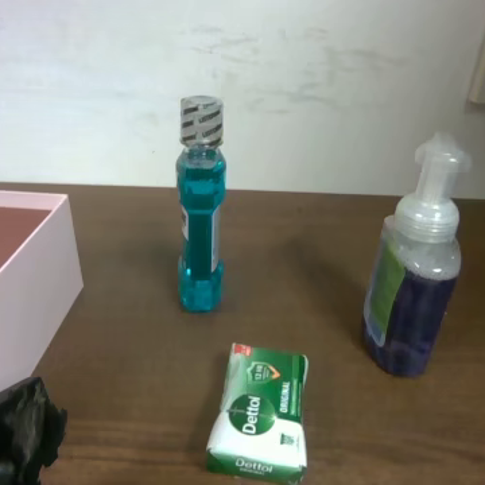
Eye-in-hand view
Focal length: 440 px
> To approach the green soap pack from the side facing the bottle @ x=418, y=264, do I come in from the left or right, in the camera view?
right
> To slide the green soap pack away from the bottle @ x=418, y=264, which way do I push it, left or right, from the camera's view?
left
